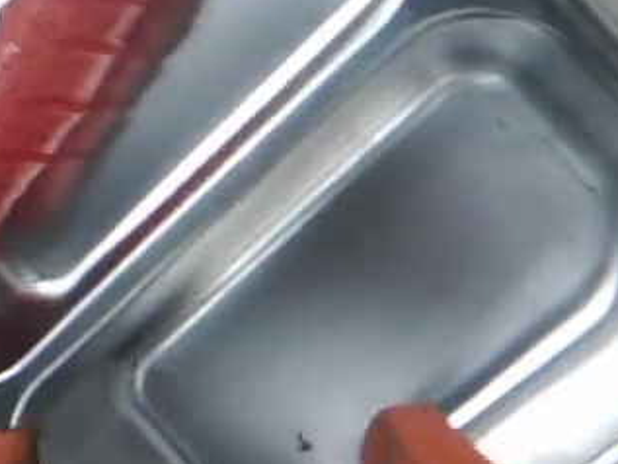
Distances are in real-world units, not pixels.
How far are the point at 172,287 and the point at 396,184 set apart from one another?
5.8 centimetres

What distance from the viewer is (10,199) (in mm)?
222

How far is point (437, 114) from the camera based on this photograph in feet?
0.74

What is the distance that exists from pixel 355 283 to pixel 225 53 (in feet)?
0.21

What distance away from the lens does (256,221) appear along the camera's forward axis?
228mm

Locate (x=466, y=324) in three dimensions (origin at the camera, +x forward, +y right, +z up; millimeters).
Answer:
(231, 37, -22)

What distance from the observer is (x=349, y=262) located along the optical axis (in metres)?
0.23

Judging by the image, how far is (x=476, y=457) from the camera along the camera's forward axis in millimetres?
104

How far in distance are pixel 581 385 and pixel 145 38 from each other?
0.13 meters

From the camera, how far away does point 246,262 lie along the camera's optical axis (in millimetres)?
235

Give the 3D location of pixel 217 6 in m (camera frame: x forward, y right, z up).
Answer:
(0.229, -0.022, 0.054)

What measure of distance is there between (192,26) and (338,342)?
0.277 ft

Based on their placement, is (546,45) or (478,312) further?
(478,312)

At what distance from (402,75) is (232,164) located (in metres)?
0.05

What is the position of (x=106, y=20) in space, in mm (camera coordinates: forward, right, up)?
(211, -45, 47)

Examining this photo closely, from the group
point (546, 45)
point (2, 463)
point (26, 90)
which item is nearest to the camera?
point (2, 463)

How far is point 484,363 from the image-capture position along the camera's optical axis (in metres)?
0.23

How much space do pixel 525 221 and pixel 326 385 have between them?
6.1 cm

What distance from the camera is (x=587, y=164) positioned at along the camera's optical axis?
22.3 centimetres

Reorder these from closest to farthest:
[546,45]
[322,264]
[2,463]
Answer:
[2,463] → [546,45] → [322,264]

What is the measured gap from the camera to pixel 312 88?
0.18 m

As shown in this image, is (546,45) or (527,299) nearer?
(546,45)
